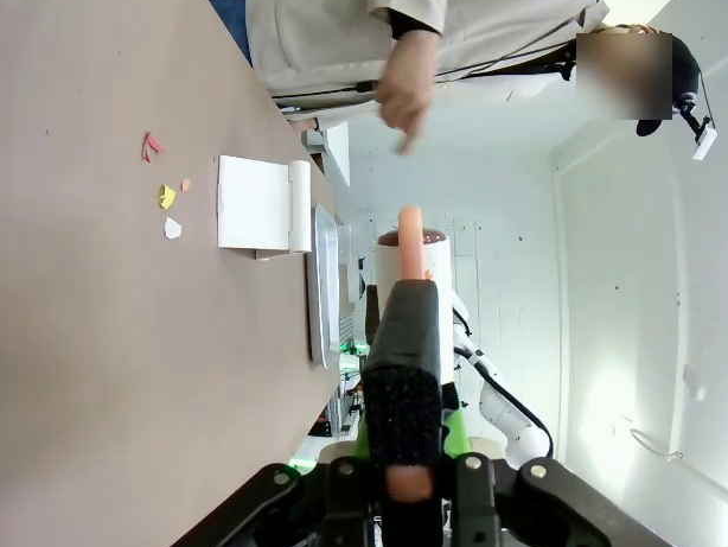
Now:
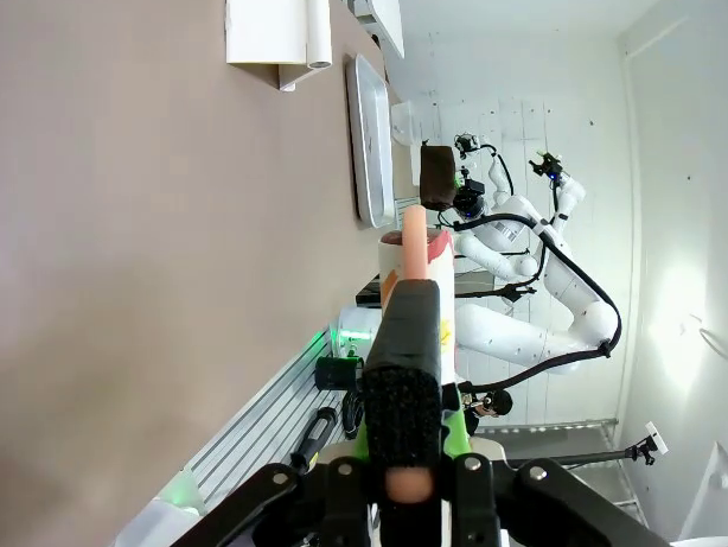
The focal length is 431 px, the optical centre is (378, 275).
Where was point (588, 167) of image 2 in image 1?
[517, 281]
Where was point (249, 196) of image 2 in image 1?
[233, 368]
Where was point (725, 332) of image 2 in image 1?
[655, 430]
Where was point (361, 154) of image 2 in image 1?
[315, 298]
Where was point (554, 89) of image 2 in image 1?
[486, 206]
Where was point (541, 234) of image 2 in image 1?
[476, 364]
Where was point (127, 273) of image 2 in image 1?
[153, 460]
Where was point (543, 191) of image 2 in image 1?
[473, 305]
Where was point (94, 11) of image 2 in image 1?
[121, 219]
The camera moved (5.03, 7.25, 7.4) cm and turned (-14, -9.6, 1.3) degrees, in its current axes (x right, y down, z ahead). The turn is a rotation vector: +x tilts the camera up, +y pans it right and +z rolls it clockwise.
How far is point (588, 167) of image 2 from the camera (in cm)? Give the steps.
Match in image 1: (517, 281)
Lens distortion: too large to triangulate
Depth by eye ≈ 358.5 cm
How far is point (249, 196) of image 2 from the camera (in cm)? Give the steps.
Match in image 1: (233, 368)
Lens distortion: too large to triangulate
Depth by eye ≈ 42.7 cm
